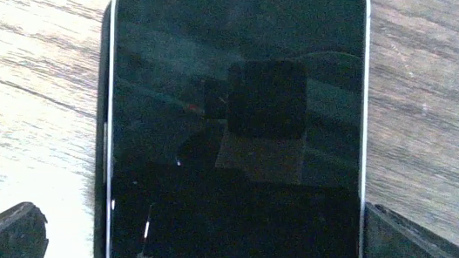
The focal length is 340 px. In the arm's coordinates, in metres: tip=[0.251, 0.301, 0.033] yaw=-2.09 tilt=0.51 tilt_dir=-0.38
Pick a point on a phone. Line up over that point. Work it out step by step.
Phone: pixel (232, 119)
Going straight down, the gripper lands at: (201, 224)
Offset right in the picture ≈ 0.009 m
Offset up in the picture ≈ 0.031 m
Picture right, in the arm's axes = (cos(yaw), sin(yaw)) = (cos(-2.09), sin(-2.09)) = (-0.496, -0.868)
Picture up, in the arm's axes = (-sin(yaw), cos(yaw)) = (0.868, -0.496)
Move = offset right * picture right + offset up * picture up = 0.009 * (-0.496, -0.868) + 0.031 * (0.868, -0.496) = (0.022, -0.023) m
Goal = tip + move = (0.251, 0.301) + (0.022, -0.023) = (0.273, 0.278) m
Length of the move = sqrt(0.022^2 + (-0.023)^2) = 0.032 m
Lined up to begin with (within 0.02 m)? 0.032 >= 0.02, so no
